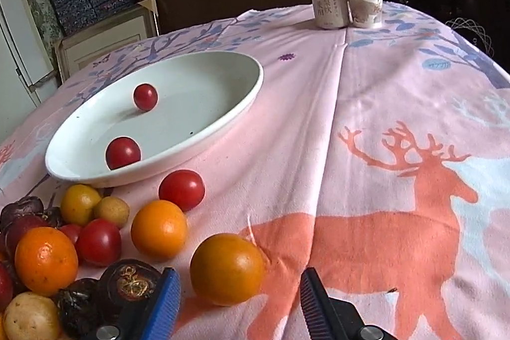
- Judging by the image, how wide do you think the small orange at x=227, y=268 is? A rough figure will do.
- 4 cm
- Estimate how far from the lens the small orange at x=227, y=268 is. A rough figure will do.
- 14 cm
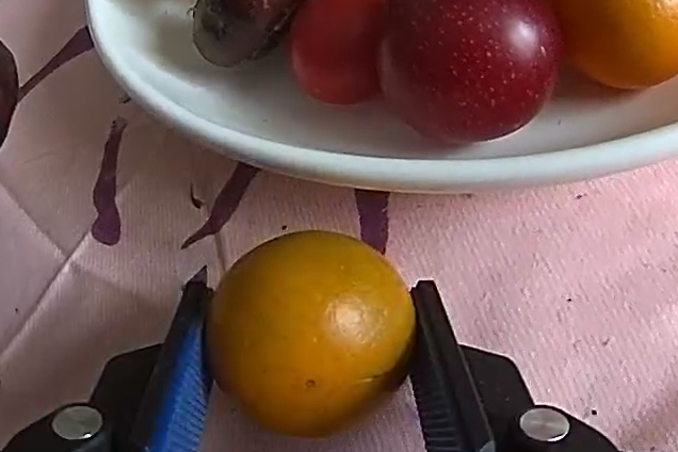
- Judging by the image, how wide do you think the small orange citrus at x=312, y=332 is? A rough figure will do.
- 3 cm
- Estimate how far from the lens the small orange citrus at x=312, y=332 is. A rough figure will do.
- 10 cm
